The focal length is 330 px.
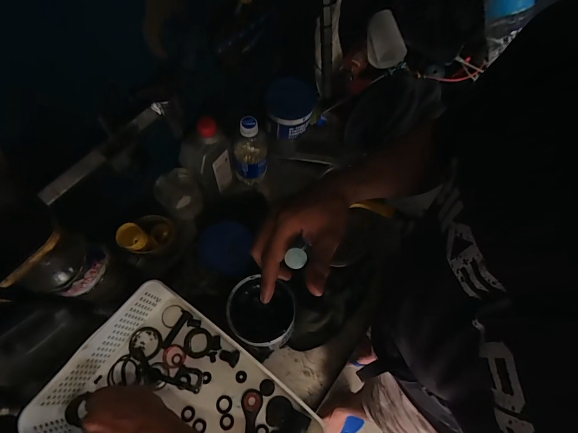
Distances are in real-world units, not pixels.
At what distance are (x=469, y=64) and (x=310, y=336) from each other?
2.163 feet

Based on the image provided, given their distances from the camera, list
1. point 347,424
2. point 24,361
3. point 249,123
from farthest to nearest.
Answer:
point 347,424
point 249,123
point 24,361

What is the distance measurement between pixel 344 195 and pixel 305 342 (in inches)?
11.41

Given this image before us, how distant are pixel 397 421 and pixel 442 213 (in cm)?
52.9

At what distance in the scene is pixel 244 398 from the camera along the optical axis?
0.488 meters

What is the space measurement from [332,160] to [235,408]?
0.466 m

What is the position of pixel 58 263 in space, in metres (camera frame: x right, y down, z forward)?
(-0.259, 0.053, 0.371)

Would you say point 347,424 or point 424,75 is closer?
point 424,75

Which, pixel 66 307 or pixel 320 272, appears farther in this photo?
pixel 66 307

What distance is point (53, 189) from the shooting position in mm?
377

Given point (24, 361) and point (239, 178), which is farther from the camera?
point (239, 178)

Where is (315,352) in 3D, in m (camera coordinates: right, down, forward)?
(0.043, 0.228, 0.549)

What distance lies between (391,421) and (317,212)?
0.570 metres

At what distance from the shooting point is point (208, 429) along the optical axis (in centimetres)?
47.6

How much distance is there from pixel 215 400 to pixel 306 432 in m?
0.141

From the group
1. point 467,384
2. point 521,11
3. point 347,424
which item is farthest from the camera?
point 347,424

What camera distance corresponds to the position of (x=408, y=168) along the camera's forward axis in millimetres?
457

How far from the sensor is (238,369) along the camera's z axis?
50.9cm

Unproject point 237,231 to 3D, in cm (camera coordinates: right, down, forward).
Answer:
(-9.6, 2.7, 61.1)

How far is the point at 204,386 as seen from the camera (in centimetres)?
50.0

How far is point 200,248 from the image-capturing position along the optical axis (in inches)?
23.40

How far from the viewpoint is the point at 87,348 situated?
1.492 feet

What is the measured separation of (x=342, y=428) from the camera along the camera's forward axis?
121.0 cm
